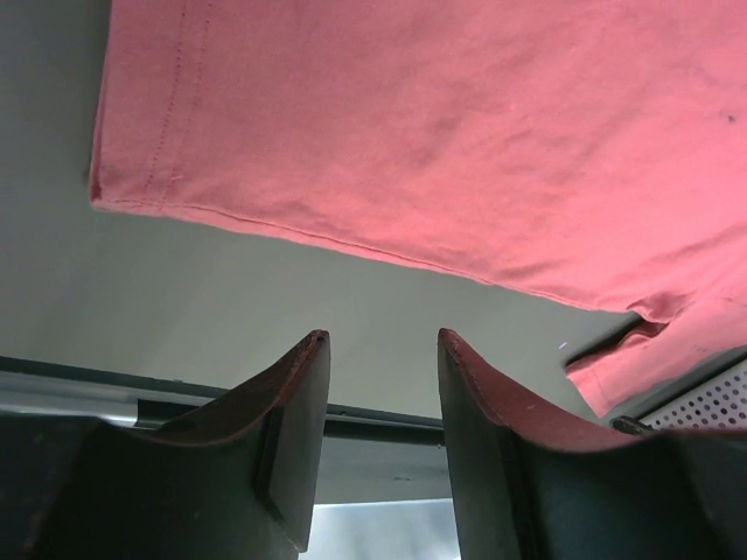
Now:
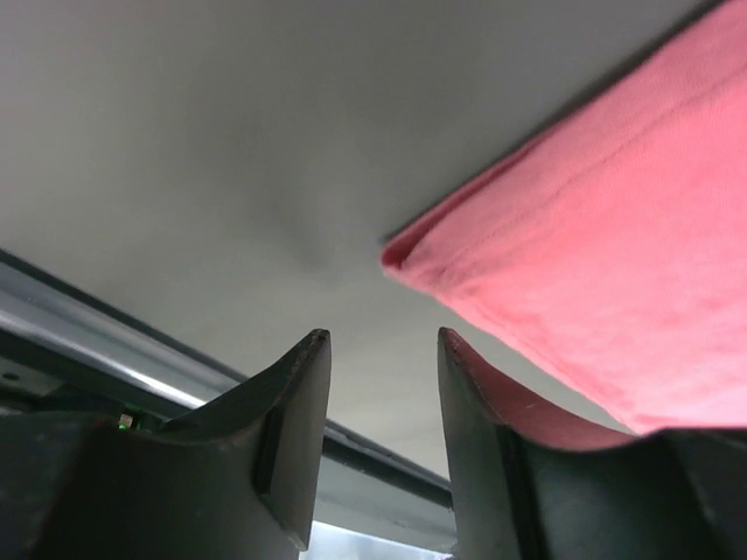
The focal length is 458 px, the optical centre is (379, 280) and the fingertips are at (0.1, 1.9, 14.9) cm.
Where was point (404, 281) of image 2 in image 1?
[119, 210]
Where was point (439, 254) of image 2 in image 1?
[129, 171]
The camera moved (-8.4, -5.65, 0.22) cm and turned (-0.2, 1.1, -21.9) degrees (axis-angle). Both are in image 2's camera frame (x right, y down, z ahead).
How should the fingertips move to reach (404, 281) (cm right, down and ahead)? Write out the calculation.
Same point in image 1: (119, 210)
Lens distortion: small
Corrected for the turn = (119, 210) rotated by (0.2, -1.1, 21.9) degrees = (153, 113)
Disparity in x = 153 - 404 = -251 px
Pixels from centre = 153 - 379 = -226 px
Depth = (focal length × move right - pixels from centre × move ahead) / disparity = (458 × (-8.4) - (-226) × 0.22) / (-251) = (-3847.2 - (-49.72)) / (-251) = -3797.48 / (-251) = 15.1 cm
Right of the camera = (x - centre x) × depth / focal length = (404 - 379) × 15.1 / 458 = 0.8 cm
Down from the camera = (y - centre y) × depth / focal length = (281 - 280) × 15.1 / 458 = 0.0 cm
Offset = (right, down, depth) - fingertips = (0.8, 0.0, 15.1) - (0.1, 1.9, 14.9) = (0.7, -1.9, 0.2) cm
If I closed now, would that point be between the fingertips? no
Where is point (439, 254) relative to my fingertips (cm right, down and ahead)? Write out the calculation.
Same point in image 1: (129, 171)
Lens distortion: small
Corrected for the turn = (129, 171) rotated by (0.2, -1.1, 21.9) degrees = (177, 80)
Disparity in x = 177 - 439 = -262 px
Pixels from centre = 177 - 379 = -202 px
Depth = (focal length × move right - pixels from centre × move ahead) / disparity = (458 × (-8.4) - (-202) × 0.22) / (-262) = (-3847.2 - (-44.44)) / (-262) = -3802.76 / (-262) = 14.5 cm
Right of the camera = (x - centre x) × depth / focal length = (439 - 379) × 14.5 / 458 = 1.9 cm
Down from the camera = (y - centre y) × depth / focal length = (254 - 280) × 14.5 / 458 = -0.8 cm
Offset = (right, down, depth) - fingertips = (1.9, -0.8, 14.5) - (0.1, 1.9, 14.9) = (1.8, -2.7, -0.4) cm
If I closed now, would that point be between the fingertips? no
